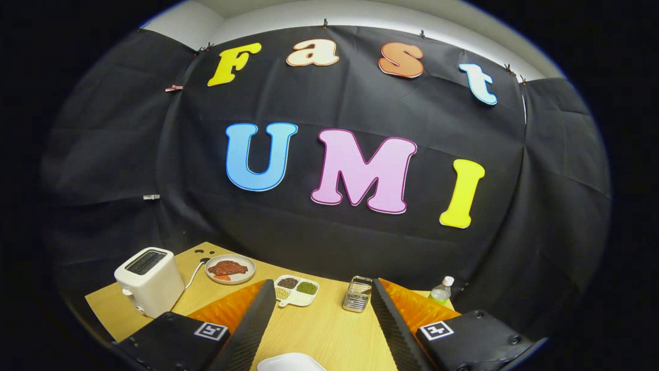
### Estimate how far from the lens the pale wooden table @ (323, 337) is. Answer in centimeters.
Maybe 36.0 centimeters.

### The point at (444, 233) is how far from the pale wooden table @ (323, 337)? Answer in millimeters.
I get 607 millimeters.

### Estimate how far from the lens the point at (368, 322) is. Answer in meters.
Roughly 0.428 meters.

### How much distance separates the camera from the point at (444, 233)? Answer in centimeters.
Maybe 66.6 centimeters.

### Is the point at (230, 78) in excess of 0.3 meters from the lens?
Yes

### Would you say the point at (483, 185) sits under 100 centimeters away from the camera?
Yes

